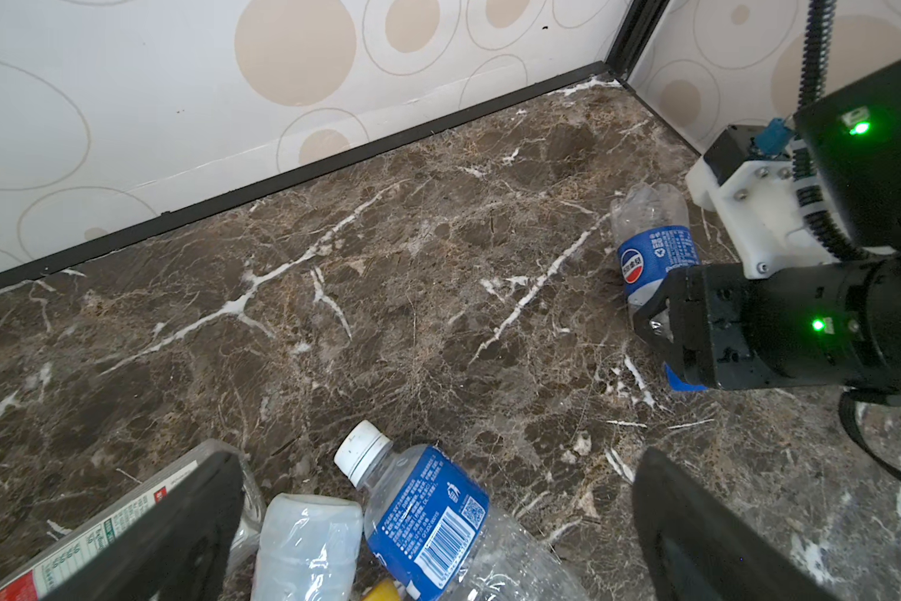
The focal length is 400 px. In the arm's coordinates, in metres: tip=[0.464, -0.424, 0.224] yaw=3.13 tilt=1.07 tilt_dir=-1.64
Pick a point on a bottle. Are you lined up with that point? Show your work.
Bottle: at (312, 526)
Where the gripper would land if lowered vertically: (411, 508)
Offset right in the picture: about -0.053 m
Offset up in the picture: about -0.007 m
Picture right, in the arm's axes = (cos(yaw), sin(yaw)) = (cos(3.13), sin(3.13)) = (-1.000, 0.012)
Picture up, in the arm's axes = (-sin(yaw), cos(yaw)) = (-0.012, -1.000)
Move = offset right * picture right + offset up * picture up = -0.053 * (-1.000, 0.012) + (-0.007) * (-0.012, -1.000) = (0.053, 0.006) m
Target = tip + move = (0.464, -0.424) + (0.053, 0.006) = (0.517, -0.418) m
Distance to move = sqrt(0.053^2 + 0.006^2) = 0.053 m
Lined up (within 0.02 m)? 0.053 >= 0.02, so no
